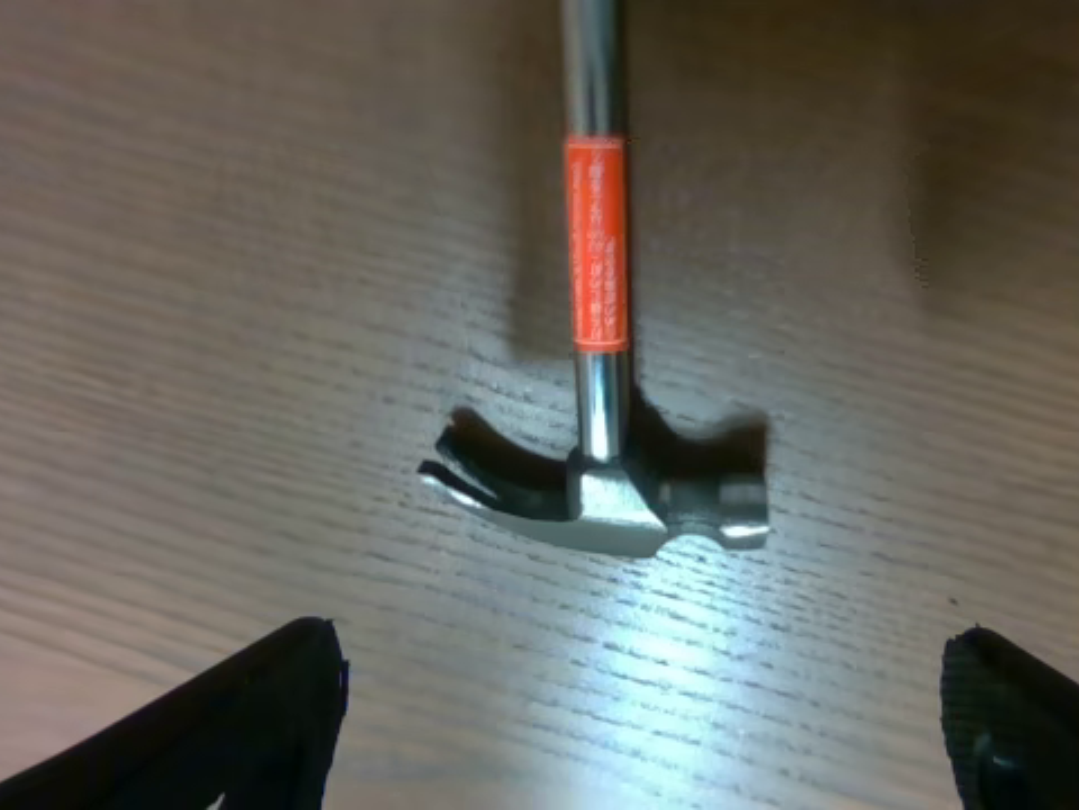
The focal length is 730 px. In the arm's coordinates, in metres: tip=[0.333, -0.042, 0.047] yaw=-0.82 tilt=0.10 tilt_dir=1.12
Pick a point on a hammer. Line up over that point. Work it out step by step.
Hammer: pixel (644, 487)
Spot straight below the gripper: (650, 506)
Offset right in the image ≈ -0.002 m
Offset up in the image ≈ 0.003 m
Image right, in the arm's axes = (cos(yaw), sin(yaw)) = (cos(-0.82), sin(-0.82)) = (0.682, -0.731)
Image up, in the arm's axes = (-sin(yaw), cos(yaw)) = (0.731, 0.682)
Move = offset right × image right + offset up × image up = -0.002 × (0.682, -0.731) + 0.003 × (0.731, 0.682) = (0.001, 0.004) m
Goal = tip + move = (0.333, -0.042) + (0.001, 0.004) = (0.334, -0.038) m
Distance to move = √(0.001² + 0.004²) = 0.004 m
Lined up already (within 0.02 m)? 0.004 < 0.02, so yes
